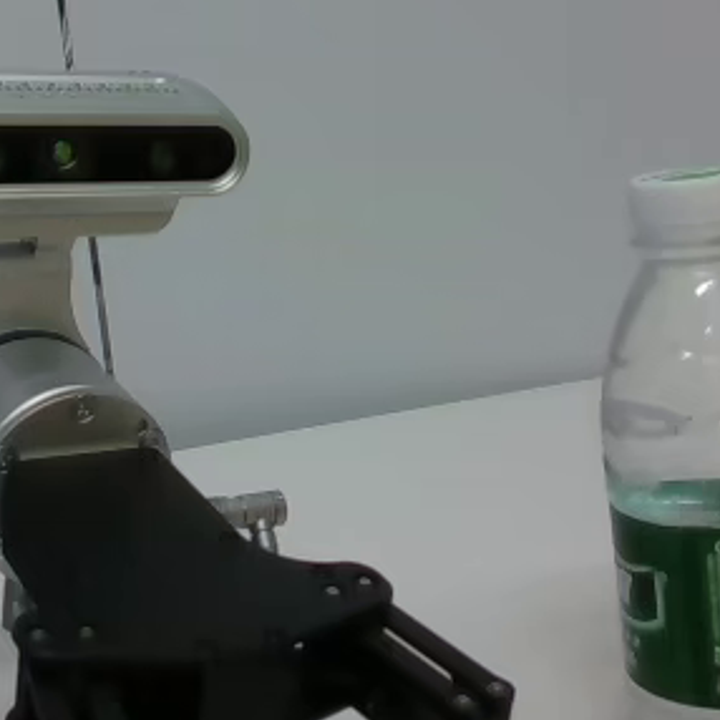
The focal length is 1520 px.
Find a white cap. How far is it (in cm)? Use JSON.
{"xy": [678, 205], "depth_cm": 42.6}
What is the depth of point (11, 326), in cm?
47.3
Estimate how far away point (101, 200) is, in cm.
44.8
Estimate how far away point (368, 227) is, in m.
0.881
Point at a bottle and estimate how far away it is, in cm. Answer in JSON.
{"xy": [713, 466], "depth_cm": 42.5}
